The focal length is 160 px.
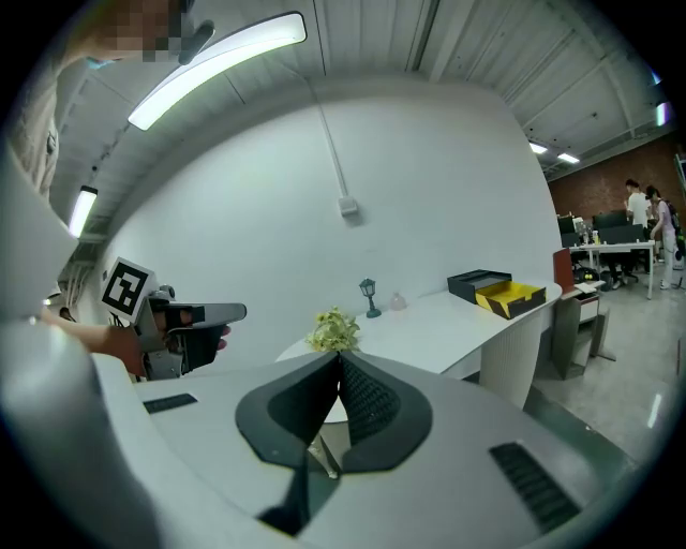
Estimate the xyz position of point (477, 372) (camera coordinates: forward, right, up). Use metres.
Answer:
(0.863, 0.961, -0.733)

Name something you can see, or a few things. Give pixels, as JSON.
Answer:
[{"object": "box", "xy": [504, 292]}]

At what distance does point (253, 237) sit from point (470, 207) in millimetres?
1352

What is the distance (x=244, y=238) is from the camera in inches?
34.88

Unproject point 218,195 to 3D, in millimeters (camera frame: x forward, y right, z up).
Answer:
(887, -872, 522)

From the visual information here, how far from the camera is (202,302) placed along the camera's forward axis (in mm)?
910

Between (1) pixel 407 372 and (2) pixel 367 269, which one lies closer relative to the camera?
(1) pixel 407 372

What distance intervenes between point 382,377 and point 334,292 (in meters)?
0.81

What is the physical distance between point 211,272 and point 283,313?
58.1 cm

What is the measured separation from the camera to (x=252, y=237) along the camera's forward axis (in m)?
0.88

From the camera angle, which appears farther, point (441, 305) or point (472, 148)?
point (472, 148)

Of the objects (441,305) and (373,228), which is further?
(373,228)

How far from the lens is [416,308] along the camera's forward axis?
723 mm

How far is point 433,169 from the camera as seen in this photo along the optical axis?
0.84m

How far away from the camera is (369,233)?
2.824 feet

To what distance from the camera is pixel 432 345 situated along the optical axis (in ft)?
1.32

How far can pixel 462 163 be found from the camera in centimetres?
82.6

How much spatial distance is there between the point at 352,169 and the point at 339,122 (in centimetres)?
39.9
